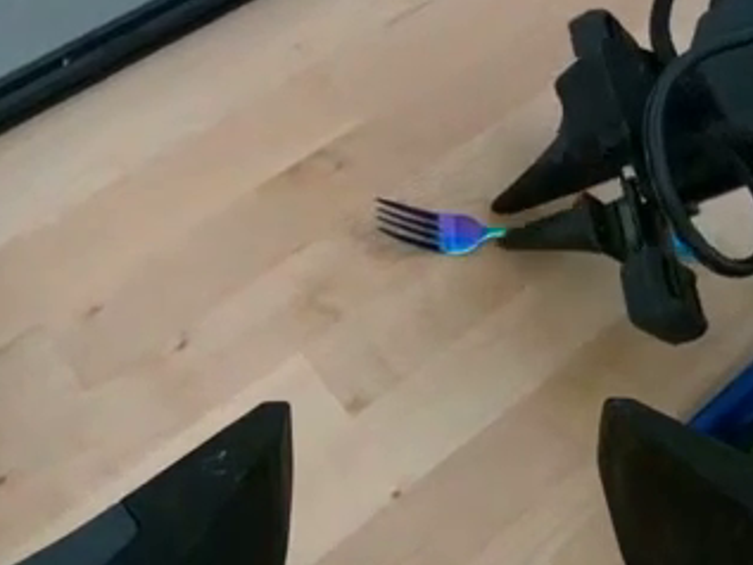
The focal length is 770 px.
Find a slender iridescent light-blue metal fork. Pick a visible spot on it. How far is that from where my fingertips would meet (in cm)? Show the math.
Where the fingertips would meet: at (450, 435), depth ≈ 11.0 cm
Slender iridescent light-blue metal fork: at (445, 233), depth ≈ 44.5 cm
Forward = object depth − fingertip depth = 44.5 − 11.0 = 33.5 cm
Right of the fingertips ≈ 2.8 cm
Down from the fingertips ≈ -5.8 cm
Total distance = √(forward² + right² + down²) = √(33.5² + 2.8² + (-5.8)²) = 34.1 cm
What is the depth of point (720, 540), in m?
0.074
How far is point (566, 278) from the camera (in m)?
0.447
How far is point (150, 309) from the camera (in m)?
0.417
